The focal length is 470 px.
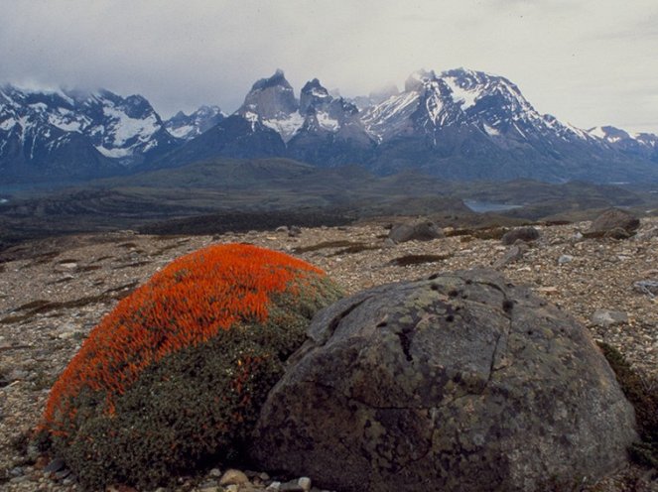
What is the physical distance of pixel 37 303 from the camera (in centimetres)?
3203

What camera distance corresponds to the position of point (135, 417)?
8109 millimetres

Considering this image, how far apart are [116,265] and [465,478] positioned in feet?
141

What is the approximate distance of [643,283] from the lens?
14.7m

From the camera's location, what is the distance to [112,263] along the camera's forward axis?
44.9m

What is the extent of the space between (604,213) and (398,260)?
1452 centimetres

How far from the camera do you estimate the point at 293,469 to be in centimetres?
768

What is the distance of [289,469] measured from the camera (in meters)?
7.71

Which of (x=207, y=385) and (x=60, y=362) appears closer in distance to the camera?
(x=207, y=385)

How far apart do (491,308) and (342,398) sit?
313 cm

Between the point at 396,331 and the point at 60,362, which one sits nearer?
the point at 396,331

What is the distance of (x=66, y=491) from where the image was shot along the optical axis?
786 centimetres

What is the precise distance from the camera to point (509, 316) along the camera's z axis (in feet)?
27.4

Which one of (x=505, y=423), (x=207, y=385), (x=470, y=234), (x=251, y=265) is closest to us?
(x=505, y=423)

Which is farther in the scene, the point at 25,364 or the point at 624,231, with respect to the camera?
the point at 624,231

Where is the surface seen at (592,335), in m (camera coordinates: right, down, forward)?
(6.27, 2.13, 11.10)

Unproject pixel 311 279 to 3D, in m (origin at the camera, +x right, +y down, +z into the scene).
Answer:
(-0.47, 0.87, 12.23)

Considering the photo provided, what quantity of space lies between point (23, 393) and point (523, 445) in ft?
41.3

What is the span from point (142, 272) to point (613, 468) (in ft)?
118

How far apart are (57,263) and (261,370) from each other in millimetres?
50015

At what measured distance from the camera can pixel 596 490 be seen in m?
6.40

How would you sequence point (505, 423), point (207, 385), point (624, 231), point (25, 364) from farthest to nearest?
point (624, 231) > point (25, 364) > point (207, 385) > point (505, 423)

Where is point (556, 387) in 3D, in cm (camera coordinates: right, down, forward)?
(342, 213, 702)
